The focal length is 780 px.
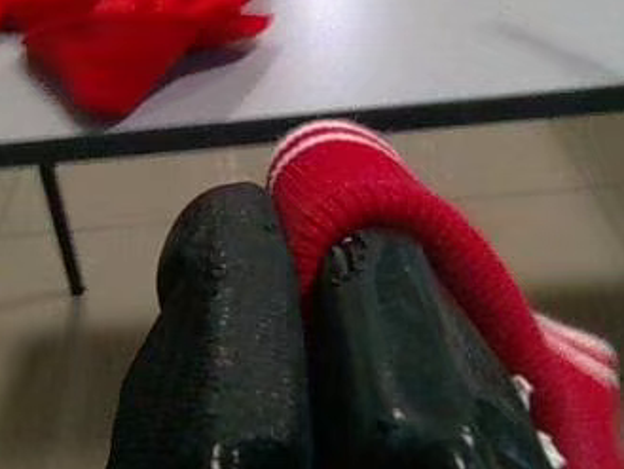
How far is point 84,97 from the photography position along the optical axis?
0.351 m

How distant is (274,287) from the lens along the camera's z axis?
6.9 centimetres

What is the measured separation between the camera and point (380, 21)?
0.422 m

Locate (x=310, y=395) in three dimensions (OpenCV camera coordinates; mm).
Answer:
(0, 14, 70)

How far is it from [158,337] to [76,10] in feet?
1.329

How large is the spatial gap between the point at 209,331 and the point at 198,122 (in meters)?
0.303

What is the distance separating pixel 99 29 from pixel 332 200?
1.001ft

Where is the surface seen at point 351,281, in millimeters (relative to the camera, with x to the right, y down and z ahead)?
(3, 4, 72)

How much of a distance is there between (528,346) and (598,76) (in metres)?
0.310

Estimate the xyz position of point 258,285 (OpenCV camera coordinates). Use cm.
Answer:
(-0.5, 0.4, 6.9)

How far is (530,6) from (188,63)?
7.39 inches

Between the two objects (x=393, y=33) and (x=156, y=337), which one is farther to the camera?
(x=393, y=33)

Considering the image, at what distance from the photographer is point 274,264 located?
0.235 feet

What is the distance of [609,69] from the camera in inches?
14.64

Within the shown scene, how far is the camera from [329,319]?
0.231ft

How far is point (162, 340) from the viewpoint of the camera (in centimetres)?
6.7

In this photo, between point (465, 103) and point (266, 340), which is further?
point (465, 103)

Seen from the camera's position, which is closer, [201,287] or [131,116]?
[201,287]

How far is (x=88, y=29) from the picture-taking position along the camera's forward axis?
352mm

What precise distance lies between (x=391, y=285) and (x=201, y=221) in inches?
0.78

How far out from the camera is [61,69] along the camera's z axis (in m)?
0.359
